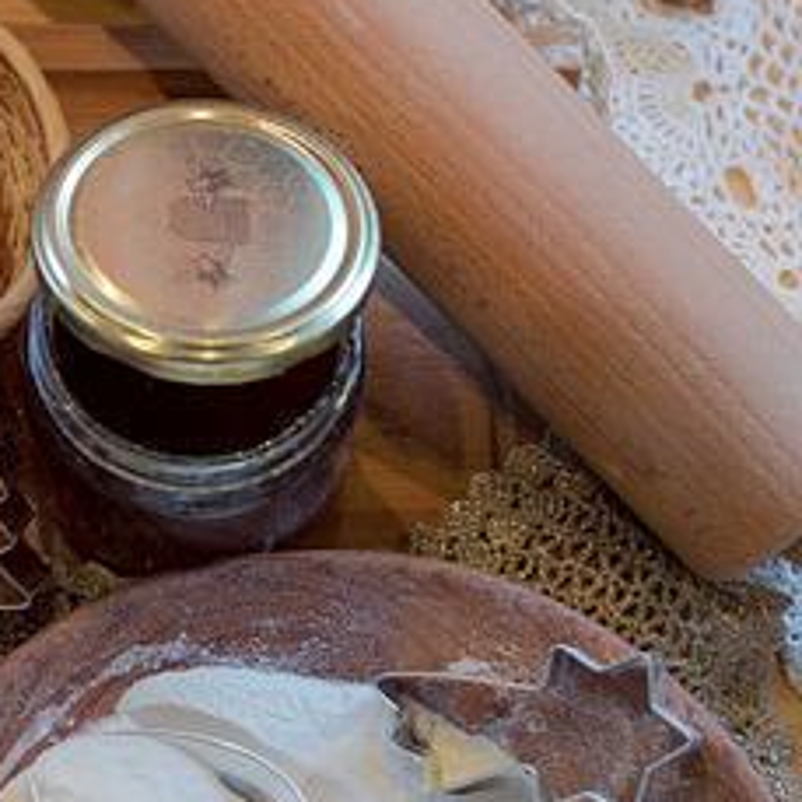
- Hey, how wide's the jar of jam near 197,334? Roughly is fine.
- 3 inches
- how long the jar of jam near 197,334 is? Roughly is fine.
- 5 inches
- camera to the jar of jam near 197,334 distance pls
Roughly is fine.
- 43 inches
